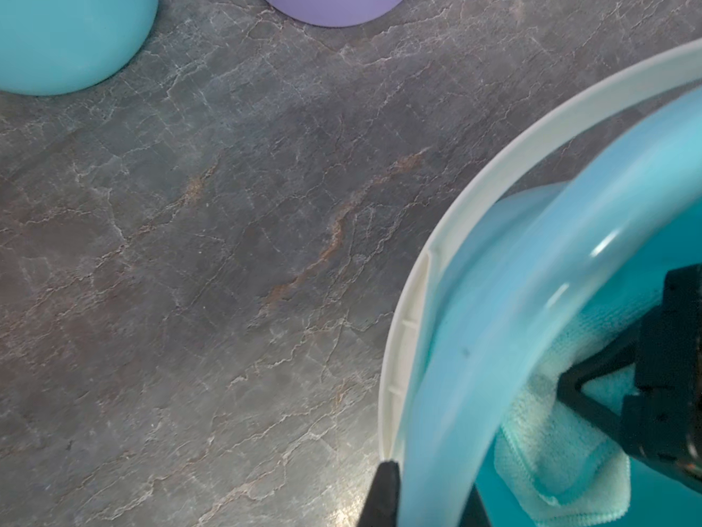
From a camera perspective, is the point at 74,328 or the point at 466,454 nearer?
the point at 466,454

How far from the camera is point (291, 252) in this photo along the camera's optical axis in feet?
0.955

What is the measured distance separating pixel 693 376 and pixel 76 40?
1.227ft

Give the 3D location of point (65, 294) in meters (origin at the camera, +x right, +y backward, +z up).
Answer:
(-0.205, -0.304, -0.023)

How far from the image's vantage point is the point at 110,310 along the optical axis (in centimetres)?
29.9

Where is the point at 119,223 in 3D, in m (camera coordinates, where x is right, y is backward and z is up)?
(-0.170, -0.307, 0.028)

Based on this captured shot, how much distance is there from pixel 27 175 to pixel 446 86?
32.9 centimetres

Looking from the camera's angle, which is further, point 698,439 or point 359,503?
point 359,503

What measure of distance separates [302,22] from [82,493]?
372mm

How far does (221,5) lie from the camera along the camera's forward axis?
323 mm

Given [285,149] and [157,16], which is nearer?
[285,149]

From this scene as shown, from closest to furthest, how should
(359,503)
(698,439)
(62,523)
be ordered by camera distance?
(698,439)
(359,503)
(62,523)

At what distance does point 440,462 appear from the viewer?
6.4 cm

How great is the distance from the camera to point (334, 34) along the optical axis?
0.311 meters

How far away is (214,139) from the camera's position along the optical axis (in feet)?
1.012

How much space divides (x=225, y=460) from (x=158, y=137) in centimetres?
23.6

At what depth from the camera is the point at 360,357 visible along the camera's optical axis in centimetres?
27.5

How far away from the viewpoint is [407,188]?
28.9cm

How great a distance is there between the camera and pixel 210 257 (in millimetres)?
297

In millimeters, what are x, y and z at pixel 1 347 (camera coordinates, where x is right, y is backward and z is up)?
(-246, -303, -58)

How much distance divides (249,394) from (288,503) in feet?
0.261

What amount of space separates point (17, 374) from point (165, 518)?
144mm

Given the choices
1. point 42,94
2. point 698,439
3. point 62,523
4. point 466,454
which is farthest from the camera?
point 42,94
